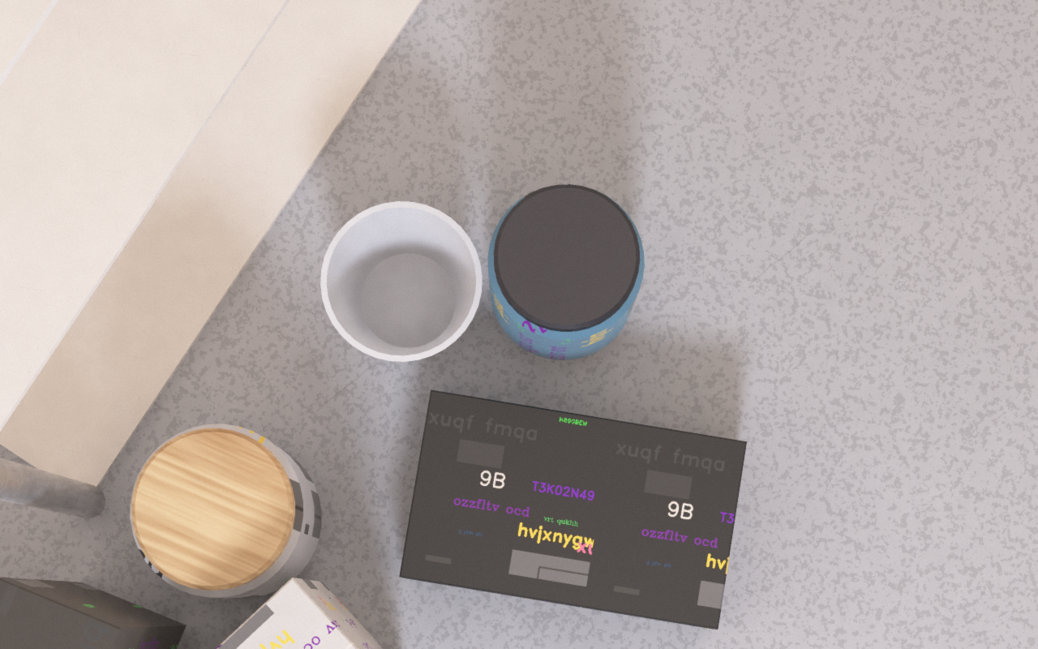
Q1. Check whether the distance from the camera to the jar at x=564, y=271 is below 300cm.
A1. yes

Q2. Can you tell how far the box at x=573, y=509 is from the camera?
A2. about 126cm

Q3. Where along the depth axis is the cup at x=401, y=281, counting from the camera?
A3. about 132cm

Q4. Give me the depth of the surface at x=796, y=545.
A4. about 131cm

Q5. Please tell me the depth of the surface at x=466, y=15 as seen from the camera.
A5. about 134cm

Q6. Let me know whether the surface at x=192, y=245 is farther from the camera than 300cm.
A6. no

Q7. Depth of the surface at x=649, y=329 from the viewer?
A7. about 132cm

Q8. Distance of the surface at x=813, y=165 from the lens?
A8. about 133cm

